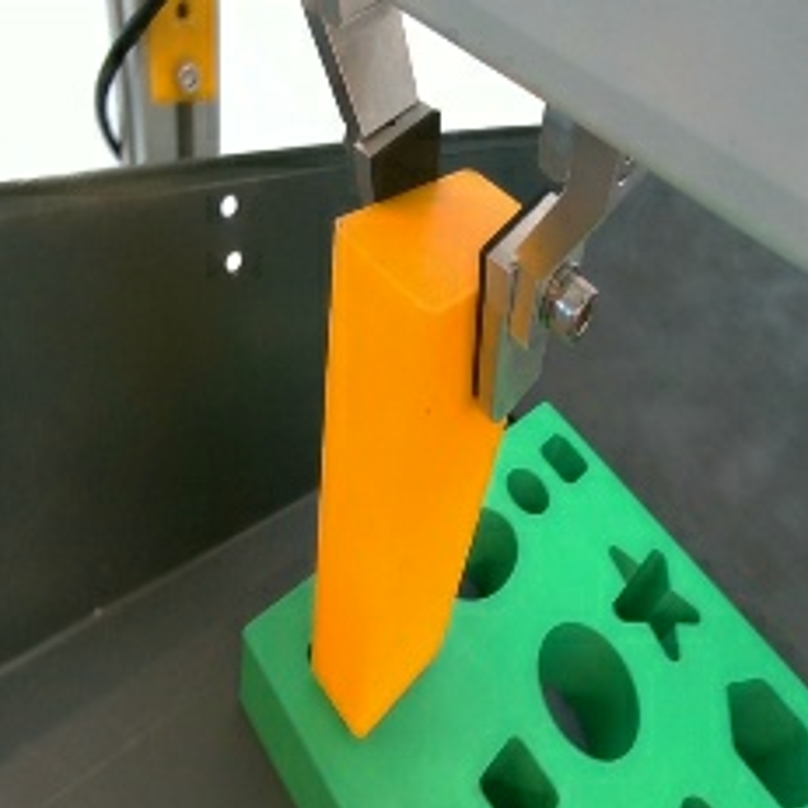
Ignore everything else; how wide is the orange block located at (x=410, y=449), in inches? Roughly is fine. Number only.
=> 2
